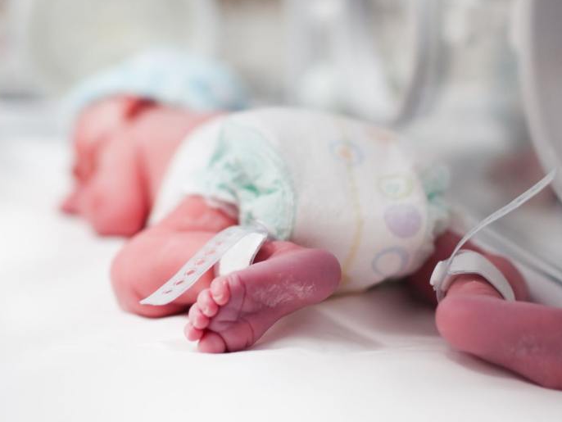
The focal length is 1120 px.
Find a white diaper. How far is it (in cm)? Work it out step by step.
Position in the image: (316, 188)
Edge pixels: (179, 147), (446, 224)
Apparent span = √((446 − 179)² + (224 − 147)²) = 278 px
True span ≈ 13.1 cm
Distance = focal length × true span / apparent span = 1120 × 13.1 / 278 = 52.8 cm
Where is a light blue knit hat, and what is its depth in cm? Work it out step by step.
Position in the image: (165, 83)
Edge pixels: (74, 88), (242, 83)
Apparent span = √((242 − 74)² + (88 − 83)²) = 168 px
True span ≈ 12.0 cm
Distance = focal length × true span / apparent span = 1120 × 12.0 / 168 = 80.0 cm
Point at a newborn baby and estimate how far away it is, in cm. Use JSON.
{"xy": [310, 225], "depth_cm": 51.2}
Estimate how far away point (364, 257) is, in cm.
51.5
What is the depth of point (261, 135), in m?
0.54
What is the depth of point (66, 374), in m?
0.45
